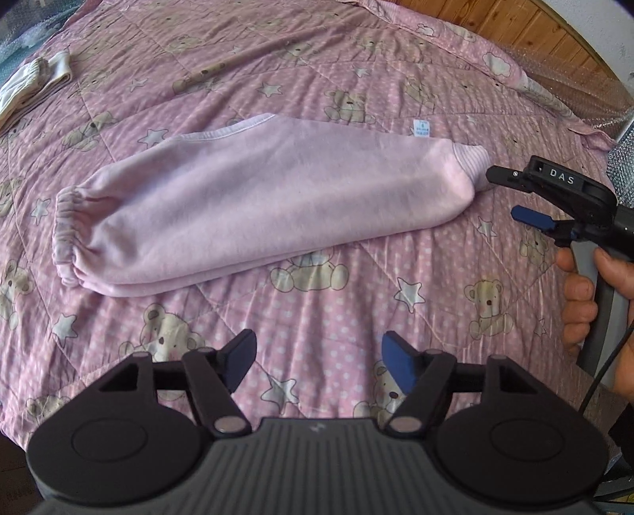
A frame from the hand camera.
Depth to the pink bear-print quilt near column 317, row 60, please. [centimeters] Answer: 31.7 centimeters or so.
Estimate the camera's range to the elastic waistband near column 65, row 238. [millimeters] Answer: 154 millimeters, roughly.
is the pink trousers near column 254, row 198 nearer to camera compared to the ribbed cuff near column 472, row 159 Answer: Yes
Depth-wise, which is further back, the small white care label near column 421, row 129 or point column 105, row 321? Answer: It's the small white care label near column 421, row 129.
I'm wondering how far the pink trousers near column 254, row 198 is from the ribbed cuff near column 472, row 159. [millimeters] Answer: I get 224 millimeters.
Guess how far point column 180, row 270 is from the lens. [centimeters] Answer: I'd estimate 18.5 centimeters.
